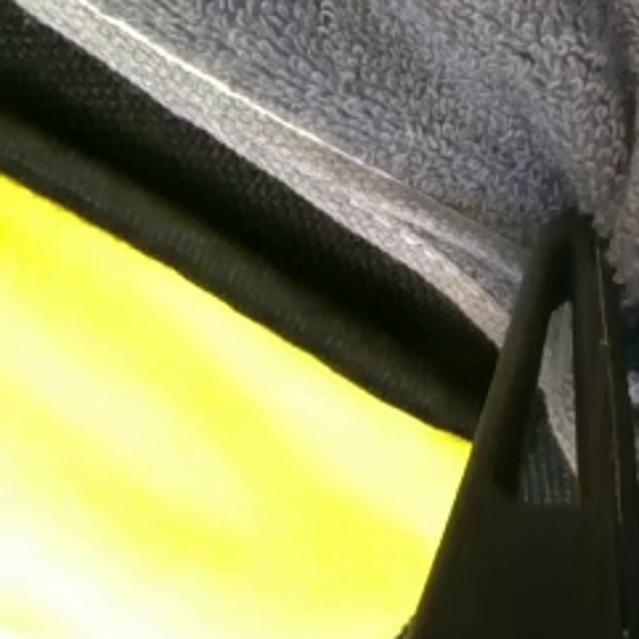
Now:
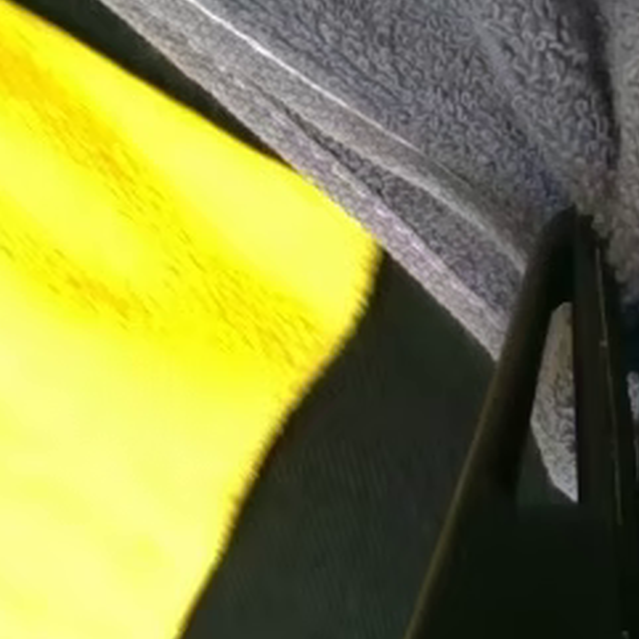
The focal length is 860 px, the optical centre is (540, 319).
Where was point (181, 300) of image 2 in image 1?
[281, 540]
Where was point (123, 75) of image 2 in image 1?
[232, 312]
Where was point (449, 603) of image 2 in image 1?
on the gripper
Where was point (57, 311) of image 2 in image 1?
[140, 544]
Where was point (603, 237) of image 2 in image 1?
on the gripper
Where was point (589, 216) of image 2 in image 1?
on the gripper
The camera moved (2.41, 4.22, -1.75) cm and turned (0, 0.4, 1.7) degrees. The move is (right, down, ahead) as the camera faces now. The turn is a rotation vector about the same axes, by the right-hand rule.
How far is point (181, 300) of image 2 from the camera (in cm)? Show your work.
In image 1: (281, 540)
Lens distortion: small
With the camera's turn undone = (281, 540) rotated by (0, -0.4, -1.7) degrees = (281, 548)
Shift in y = 548 - 300 = 248 px
Pixels from centre = 548 - 319 = 229 px
Depth = (focal length × move down - pixels from centre × move ahead) / shift = (860 × 4.22 - 229 × (-1.75)) / 248 = (3629.2 - (-400.75)) / 248 = 4029.95 / 248 = 16.2 cm
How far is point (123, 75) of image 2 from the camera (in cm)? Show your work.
In image 1: (232, 312)
Lens distortion: small
With the camera's turn undone = (232, 312) rotated by (0, -0.4, -1.7) degrees = (225, 321)
Shift in y = 321 - 75 = 246 px
Pixels from centre = 321 - 319 = 2 px
Depth = (focal length × move down - pixels from centre × move ahead) / shift = (860 × 4.22 - 2 × (-1.75)) / 246 = (3629.2 - (-3.5)) / 246 = 3632.7 / 246 = 14.8 cm
